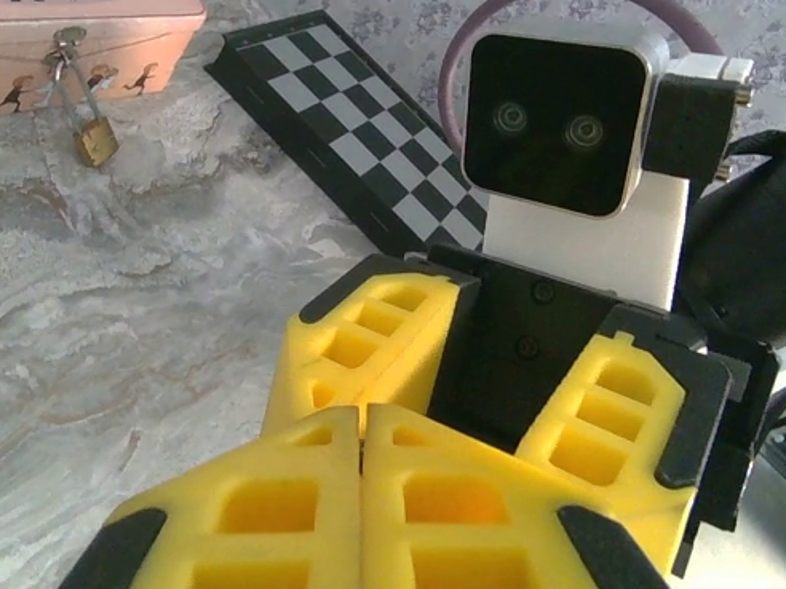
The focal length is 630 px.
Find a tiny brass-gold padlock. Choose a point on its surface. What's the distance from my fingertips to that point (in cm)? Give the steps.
Where the fingertips would meet: at (356, 442), depth ≈ 9.3 cm
Tiny brass-gold padlock: at (96, 142), depth ≈ 43.6 cm
Forward = object depth − fingertip depth = 43.6 − 9.3 = 34.3 cm
Right of the fingertips ≈ -17.7 cm
Down from the fingertips ≈ -8.0 cm
Distance = √(forward² + right² + down²) = √(34.3² + (-17.7)² + (-8.0)²) = 39.4 cm
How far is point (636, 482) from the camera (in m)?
0.10
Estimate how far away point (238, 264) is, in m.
0.47
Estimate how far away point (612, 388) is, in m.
0.12
